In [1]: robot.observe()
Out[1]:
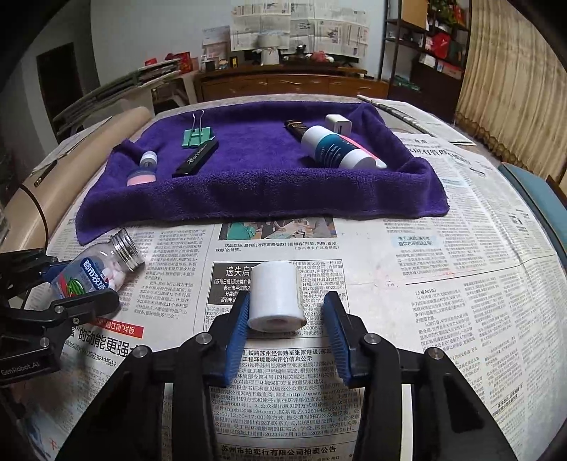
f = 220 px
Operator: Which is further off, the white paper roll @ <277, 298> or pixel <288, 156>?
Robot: pixel <288, 156>
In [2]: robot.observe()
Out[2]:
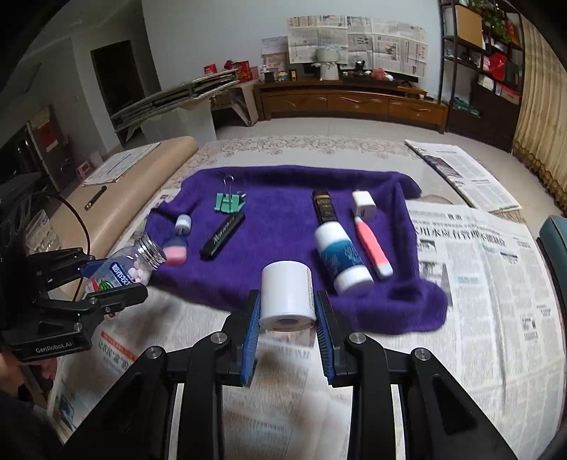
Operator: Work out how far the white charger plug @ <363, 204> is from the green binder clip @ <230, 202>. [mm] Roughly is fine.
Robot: 184 millimetres
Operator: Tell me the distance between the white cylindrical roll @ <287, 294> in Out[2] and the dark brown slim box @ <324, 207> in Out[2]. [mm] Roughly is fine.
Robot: 196 millimetres
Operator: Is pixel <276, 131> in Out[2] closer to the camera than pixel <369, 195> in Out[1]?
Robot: no
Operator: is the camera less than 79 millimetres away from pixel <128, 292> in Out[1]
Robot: no
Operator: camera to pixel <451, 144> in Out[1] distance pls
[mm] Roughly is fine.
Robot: 297 millimetres
